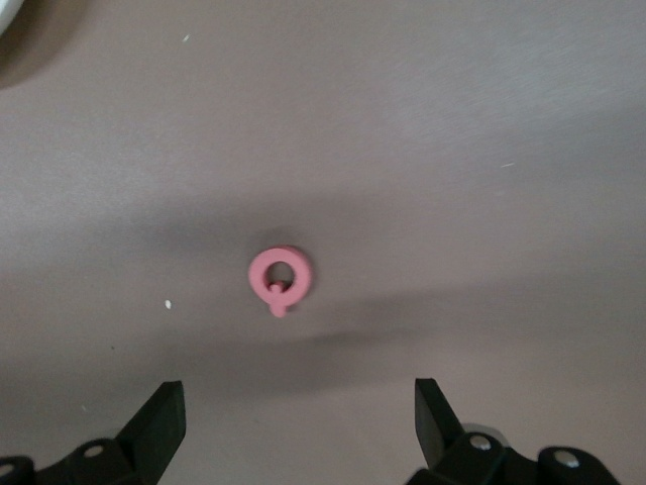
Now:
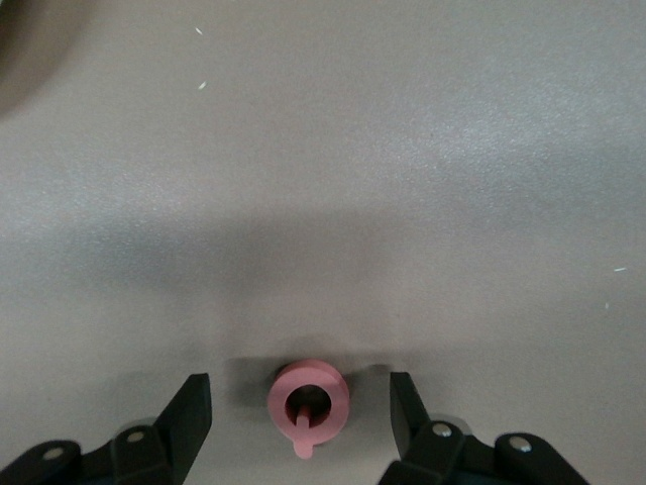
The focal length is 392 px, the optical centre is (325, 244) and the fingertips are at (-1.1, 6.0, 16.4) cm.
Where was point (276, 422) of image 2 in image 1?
[256, 290]
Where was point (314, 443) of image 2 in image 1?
[286, 304]
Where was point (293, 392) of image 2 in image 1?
[268, 270]
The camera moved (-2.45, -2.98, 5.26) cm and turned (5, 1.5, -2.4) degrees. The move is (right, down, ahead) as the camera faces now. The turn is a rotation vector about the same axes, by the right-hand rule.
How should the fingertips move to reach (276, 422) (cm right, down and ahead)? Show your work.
Same point in image 1: (256, 290)
Lens distortion: small
Without the rotation = (256, 290) rotated by (-5, -1.5, 2.4) degrees = (242, 322)
Parallax in y = 322 - 422 = -100 px
Pixels from centre = 322 - 244 = 78 px
Depth = (focal length * move down - pixels from centre * move ahead) / parallax = (392 * (-2.98) - 78 * 5.26) / (-100) = (-1168.16 - 410.28) / (-100) = -1578.44 / (-100) = 15.8 cm
Right of the camera = (x - centre x) * depth / focal length = (276 - 325) * 15.8 / 392 = -2.0 cm
Down from the camera = (y - centre y) * depth / focal length = (422 - 244) * 15.8 / 392 = 7.2 cm
From the fingertips = (right, down, depth) - fingertips = (-2.0, 7.2, 15.8) - (-1.1, 6.0, 16.4) = (-0.9, 1.2, -0.6) cm
Between the fingers? maybe
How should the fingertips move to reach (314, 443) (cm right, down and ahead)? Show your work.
Same point in image 1: (286, 304)
Lens distortion: small
Without the rotation = (286, 304) rotated by (-5, -1.5, 2.4) degrees = (272, 338)
Parallax in y = 338 - 443 = -105 px
Pixels from centre = 338 - 244 = 94 px
Depth = (focal length * move down - pixels from centre * move ahead) / parallax = (392 * (-2.98) - 94 * 5.26) / (-105) = (-1168.16 - 494.44) / (-105) = -1662.6 / (-105) = 15.8 cm
Right of the camera = (x - centre x) * depth / focal length = (314 - 325) * 15.8 / 392 = -0.4 cm
Down from the camera = (y - centre y) * depth / focal length = (443 - 244) * 15.8 / 392 = 8.0 cm
From the fingertips = (right, down, depth) - fingertips = (-0.4, 8.0, 15.8) - (-1.1, 6.0, 16.4) = (0.7, 2.0, -0.6) cm
Between the fingers? no
